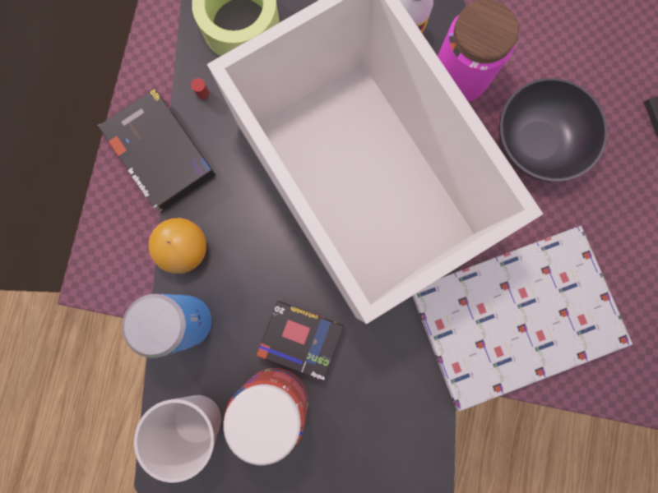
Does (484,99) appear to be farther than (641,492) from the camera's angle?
No

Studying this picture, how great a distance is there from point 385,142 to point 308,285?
215 mm

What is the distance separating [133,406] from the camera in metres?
1.302

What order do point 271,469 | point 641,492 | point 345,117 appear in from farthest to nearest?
point 641,492
point 345,117
point 271,469

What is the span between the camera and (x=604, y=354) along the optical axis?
606 mm

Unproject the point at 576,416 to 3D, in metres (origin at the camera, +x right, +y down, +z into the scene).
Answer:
(0.661, 0.453, 1.299)

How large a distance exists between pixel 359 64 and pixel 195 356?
442 millimetres

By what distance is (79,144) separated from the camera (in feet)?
2.870

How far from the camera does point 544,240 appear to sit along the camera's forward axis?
24.48 inches

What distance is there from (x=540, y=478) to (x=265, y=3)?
130.0cm

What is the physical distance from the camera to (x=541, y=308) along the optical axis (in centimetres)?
61.2

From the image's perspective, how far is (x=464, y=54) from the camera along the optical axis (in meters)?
0.551

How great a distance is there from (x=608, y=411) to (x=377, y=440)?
0.293 m

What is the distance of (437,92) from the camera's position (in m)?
0.502

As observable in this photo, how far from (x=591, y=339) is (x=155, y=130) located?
612mm

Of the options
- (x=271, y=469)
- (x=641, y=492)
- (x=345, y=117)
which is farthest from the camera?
(x=641, y=492)

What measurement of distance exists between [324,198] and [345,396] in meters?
0.255

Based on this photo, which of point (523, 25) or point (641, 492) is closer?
point (523, 25)

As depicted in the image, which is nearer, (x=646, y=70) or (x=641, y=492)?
(x=646, y=70)

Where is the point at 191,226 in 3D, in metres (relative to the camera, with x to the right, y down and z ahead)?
(-0.167, -0.024, 0.591)

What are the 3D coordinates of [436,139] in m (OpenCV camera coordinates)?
(0.126, -0.126, 0.573)

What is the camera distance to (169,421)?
593 mm

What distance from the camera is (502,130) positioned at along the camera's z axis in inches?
24.91
